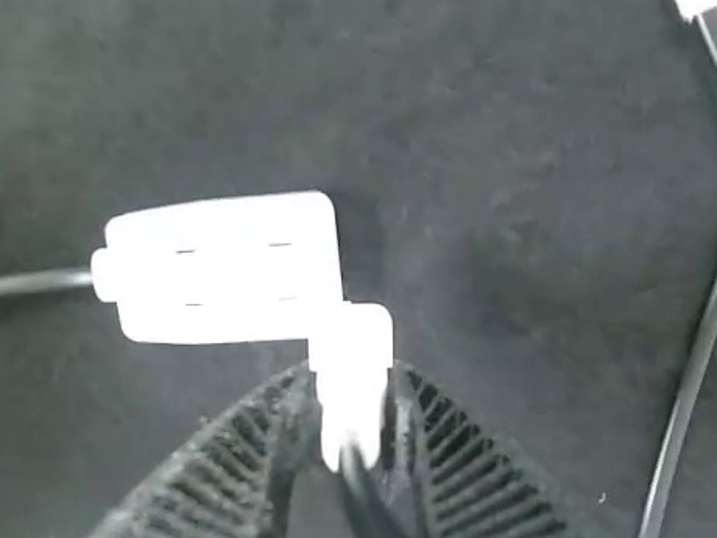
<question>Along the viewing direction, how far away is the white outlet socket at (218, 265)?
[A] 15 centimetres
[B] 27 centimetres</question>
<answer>A</answer>
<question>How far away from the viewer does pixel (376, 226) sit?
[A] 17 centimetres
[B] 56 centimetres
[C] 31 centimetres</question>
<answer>A</answer>
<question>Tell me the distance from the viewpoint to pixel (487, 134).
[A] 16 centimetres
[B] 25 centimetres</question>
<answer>A</answer>
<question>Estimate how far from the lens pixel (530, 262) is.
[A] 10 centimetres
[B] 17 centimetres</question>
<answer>B</answer>
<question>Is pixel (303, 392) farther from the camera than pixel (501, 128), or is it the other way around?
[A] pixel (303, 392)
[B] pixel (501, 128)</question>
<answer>B</answer>
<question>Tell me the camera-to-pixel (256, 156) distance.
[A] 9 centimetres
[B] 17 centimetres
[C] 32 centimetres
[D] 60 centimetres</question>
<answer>B</answer>
